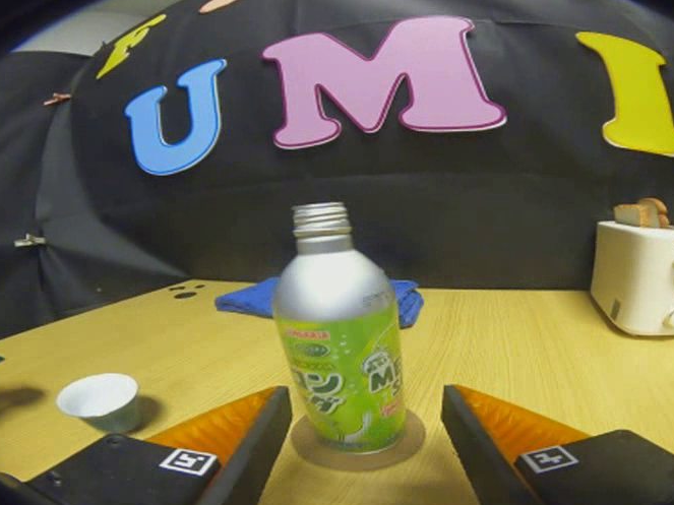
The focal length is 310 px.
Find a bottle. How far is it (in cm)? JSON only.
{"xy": [340, 337], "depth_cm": 14.1}
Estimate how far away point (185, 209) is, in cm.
59.4
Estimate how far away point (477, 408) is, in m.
0.12
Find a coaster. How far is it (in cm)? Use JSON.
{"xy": [311, 448], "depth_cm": 18.6}
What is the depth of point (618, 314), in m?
0.28
